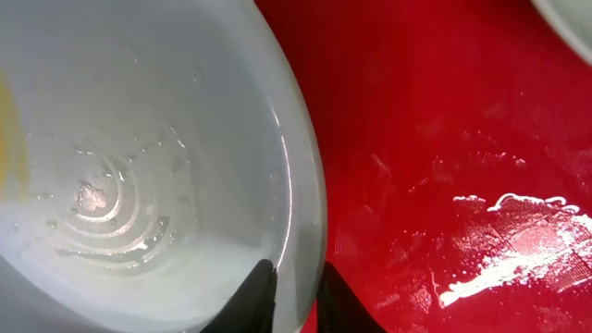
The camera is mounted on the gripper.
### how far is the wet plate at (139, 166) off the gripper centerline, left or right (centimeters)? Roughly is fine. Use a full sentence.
Measured sideways from the fingers, the position of the wet plate at (139, 166) is 6 cm to the left.

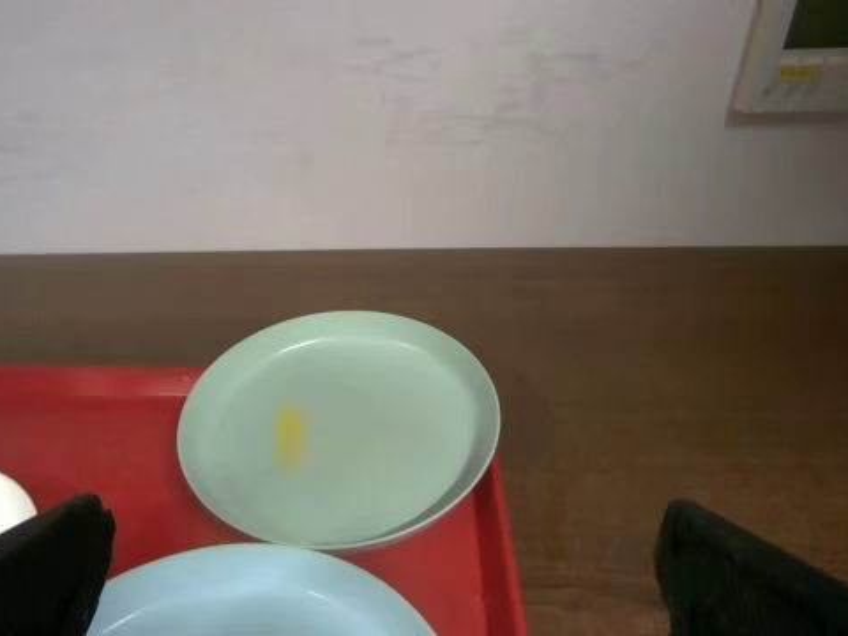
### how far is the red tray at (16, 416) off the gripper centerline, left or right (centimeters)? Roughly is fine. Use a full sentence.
Measured sideways from the fingers, the position of the red tray at (16, 416) is 25 cm to the left.

